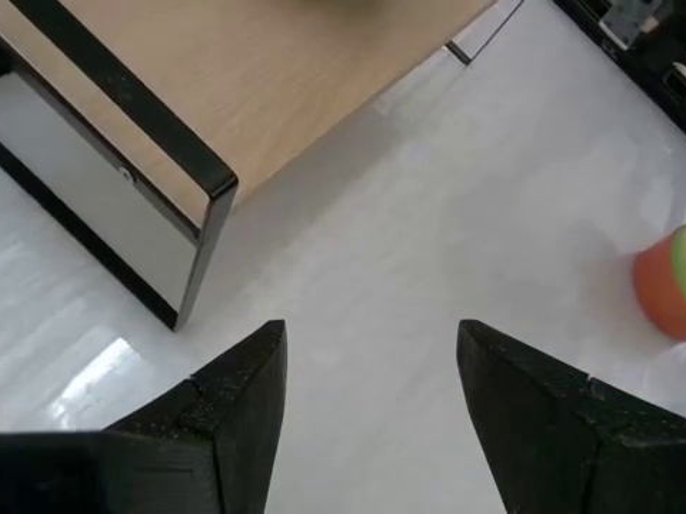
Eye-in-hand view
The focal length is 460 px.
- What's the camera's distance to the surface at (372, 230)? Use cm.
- About 38.0 cm from the camera.
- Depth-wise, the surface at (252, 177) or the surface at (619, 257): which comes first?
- The surface at (252, 177) is closest.
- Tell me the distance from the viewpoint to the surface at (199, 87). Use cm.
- Close to 17.9 cm.
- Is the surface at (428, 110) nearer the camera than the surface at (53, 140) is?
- no
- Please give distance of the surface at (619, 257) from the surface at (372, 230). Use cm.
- About 29.3 cm, straight-line.
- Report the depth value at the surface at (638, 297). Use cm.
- It's roughly 48.0 cm from the lens.
